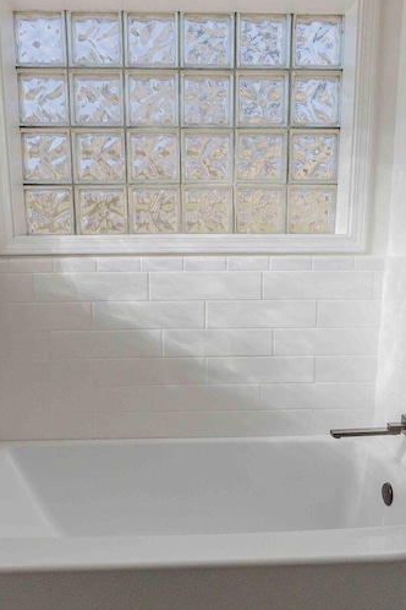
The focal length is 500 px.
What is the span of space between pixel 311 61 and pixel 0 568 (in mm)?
1854

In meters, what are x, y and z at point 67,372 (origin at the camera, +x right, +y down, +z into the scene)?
(-0.49, 0.25, 1.80)

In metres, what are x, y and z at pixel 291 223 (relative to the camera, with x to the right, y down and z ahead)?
(0.34, -0.30, 1.93)

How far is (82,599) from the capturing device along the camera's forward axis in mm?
1082

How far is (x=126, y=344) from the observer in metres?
1.80

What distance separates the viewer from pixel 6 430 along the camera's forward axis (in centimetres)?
182

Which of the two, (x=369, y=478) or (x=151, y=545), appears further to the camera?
(x=369, y=478)

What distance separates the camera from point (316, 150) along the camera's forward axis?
1.91m

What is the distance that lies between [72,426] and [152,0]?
1.49 m

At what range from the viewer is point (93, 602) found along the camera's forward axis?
3.56 ft

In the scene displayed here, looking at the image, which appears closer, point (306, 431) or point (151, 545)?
point (151, 545)

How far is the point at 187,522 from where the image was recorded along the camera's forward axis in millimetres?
1751

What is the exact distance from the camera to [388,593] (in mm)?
1107

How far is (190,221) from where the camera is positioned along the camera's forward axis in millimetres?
1917

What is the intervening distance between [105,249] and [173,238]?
0.24 meters

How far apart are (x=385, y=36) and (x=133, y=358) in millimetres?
1375

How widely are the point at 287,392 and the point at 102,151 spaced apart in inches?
44.0

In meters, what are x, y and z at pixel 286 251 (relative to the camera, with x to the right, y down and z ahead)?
(0.30, -0.18, 1.81)

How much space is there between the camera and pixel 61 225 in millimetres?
1889

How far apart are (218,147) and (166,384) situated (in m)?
0.89
